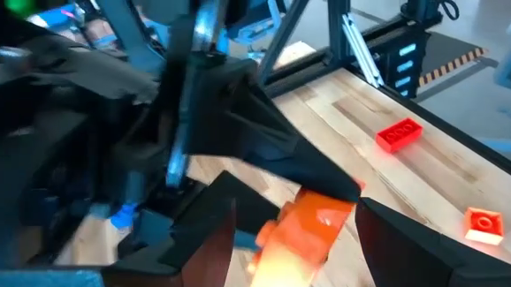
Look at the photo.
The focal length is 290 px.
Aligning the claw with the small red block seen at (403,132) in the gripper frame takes 18.7 centimeters to the right and 5.3 centimeters down.
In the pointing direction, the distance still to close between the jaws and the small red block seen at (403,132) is 33.5 centimeters.
